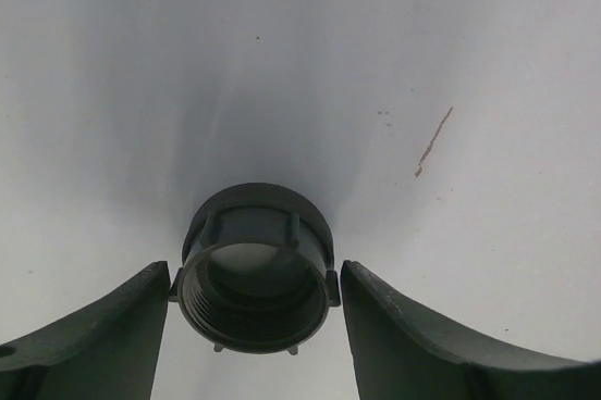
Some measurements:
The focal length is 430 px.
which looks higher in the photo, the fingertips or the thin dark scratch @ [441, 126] the thin dark scratch @ [441, 126]
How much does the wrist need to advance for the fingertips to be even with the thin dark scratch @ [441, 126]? approx. 0.027 m
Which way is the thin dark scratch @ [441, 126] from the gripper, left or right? right
